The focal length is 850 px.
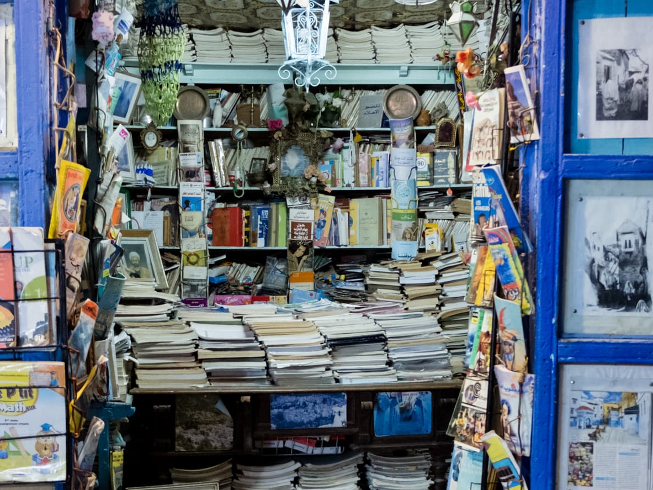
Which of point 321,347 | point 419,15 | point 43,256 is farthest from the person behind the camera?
point 419,15

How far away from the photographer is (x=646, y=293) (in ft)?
8.93

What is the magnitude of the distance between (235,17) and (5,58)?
323 cm

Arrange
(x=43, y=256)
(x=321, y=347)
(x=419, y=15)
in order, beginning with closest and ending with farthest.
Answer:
(x=43, y=256) < (x=321, y=347) < (x=419, y=15)

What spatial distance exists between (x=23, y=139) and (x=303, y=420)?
2.14 meters

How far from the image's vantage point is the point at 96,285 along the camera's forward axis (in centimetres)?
313

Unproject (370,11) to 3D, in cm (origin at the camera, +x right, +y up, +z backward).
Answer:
(28, 150, -560)

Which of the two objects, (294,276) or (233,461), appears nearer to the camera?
(233,461)

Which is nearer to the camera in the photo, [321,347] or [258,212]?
[321,347]

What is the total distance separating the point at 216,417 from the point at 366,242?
90.7 inches

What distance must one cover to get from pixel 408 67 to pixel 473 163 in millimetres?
3224

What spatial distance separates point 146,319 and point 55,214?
1.59 metres

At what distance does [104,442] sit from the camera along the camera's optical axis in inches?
138

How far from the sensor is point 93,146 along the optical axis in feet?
10.6

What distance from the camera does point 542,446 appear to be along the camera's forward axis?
2721 mm

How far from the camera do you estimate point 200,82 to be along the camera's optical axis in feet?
20.0

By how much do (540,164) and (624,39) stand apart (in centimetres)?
47

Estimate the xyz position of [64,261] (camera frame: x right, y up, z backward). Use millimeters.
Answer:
(-815, -51, -2654)

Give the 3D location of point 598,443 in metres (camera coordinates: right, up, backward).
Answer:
(0.88, -0.64, -2.73)

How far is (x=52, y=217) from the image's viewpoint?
2707 millimetres

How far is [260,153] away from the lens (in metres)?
6.19

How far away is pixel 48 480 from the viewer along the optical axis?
259 centimetres

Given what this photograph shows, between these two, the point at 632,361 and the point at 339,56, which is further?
the point at 339,56
